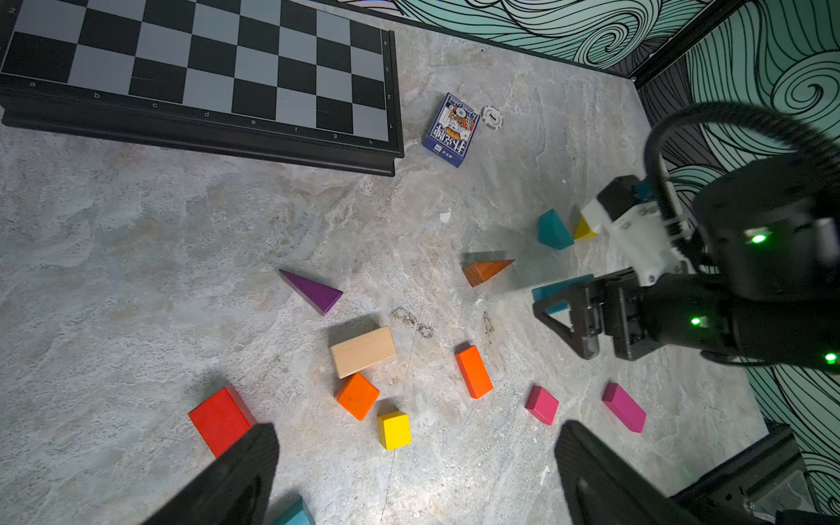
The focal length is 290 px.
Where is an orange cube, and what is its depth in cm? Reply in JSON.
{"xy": [357, 396], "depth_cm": 26.8}
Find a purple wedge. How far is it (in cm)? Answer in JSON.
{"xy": [313, 290], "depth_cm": 27.9}
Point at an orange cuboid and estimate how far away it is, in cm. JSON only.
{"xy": [473, 371], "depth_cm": 33.2}
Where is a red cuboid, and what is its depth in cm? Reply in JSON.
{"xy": [221, 418], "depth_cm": 23.0}
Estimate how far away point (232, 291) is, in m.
0.281
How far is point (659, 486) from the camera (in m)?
0.398
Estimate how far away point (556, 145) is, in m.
0.504
